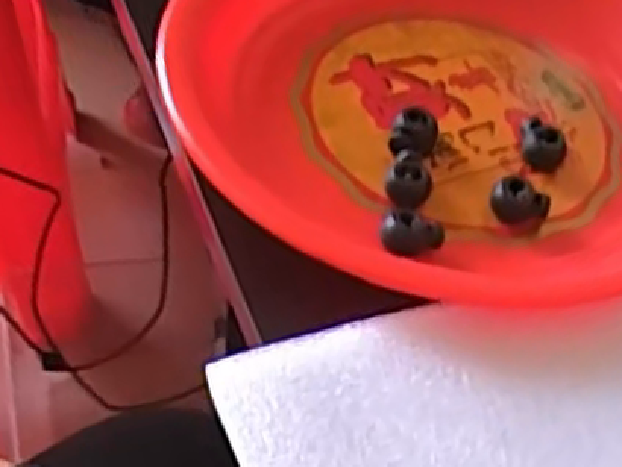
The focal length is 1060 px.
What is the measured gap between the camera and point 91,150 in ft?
4.805

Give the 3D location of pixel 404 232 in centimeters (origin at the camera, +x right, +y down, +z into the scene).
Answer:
(3.4, 0.0, 38.0)

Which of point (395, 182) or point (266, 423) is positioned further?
point (395, 182)

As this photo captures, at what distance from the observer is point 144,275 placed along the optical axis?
3.769 feet

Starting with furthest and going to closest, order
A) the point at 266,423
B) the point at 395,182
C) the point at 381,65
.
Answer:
1. the point at 381,65
2. the point at 395,182
3. the point at 266,423

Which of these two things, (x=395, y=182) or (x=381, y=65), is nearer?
(x=395, y=182)

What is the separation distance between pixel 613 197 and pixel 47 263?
32.42 inches

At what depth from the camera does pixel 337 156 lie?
16.57 inches

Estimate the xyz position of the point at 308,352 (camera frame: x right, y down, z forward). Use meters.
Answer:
(-0.001, 0.039, 0.342)

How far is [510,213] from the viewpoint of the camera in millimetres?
403

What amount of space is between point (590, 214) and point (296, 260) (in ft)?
0.426

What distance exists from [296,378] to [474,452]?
0.061 m

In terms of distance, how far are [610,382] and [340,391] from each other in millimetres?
93

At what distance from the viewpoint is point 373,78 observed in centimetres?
45.2

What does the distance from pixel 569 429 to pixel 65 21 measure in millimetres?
1136

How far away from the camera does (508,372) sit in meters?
0.346

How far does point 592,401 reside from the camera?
1.120 feet

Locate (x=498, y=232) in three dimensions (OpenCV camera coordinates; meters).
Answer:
(0.072, 0.000, 0.403)

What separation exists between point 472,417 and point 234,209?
105 mm

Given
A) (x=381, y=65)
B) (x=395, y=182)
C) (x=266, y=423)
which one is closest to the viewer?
(x=266, y=423)

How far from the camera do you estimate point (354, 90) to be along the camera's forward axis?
44.1cm

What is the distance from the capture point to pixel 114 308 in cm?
116.0
